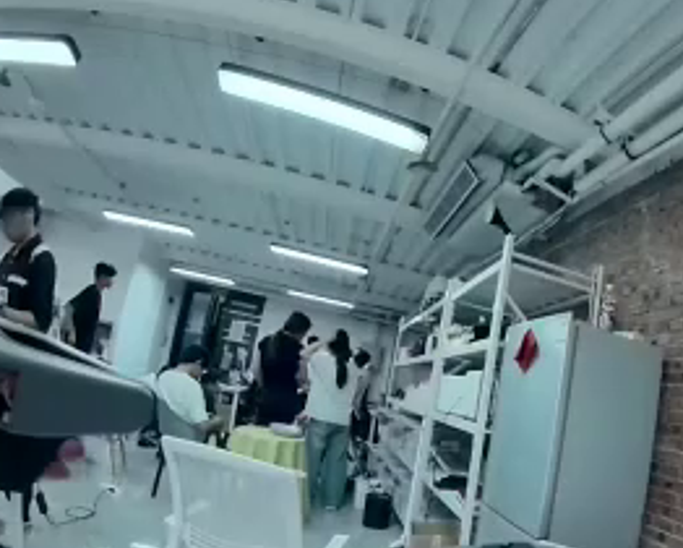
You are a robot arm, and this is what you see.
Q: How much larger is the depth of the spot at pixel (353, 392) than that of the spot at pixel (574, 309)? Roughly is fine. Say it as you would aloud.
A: one hundred thirty-one centimetres
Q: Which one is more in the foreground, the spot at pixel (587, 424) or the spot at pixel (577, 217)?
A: the spot at pixel (587, 424)
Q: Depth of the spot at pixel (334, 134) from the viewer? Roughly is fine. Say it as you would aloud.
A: three hundred seven centimetres
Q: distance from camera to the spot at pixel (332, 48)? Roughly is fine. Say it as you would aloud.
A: one hundred ninety-three centimetres
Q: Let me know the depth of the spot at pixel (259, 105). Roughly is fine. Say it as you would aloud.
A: two hundred ninety-nine centimetres
